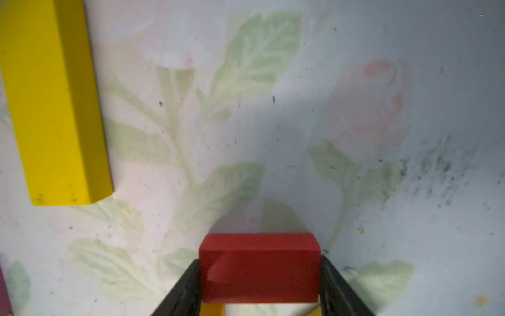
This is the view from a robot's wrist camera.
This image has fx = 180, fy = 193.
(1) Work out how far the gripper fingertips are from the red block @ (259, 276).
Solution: about 1.2 cm
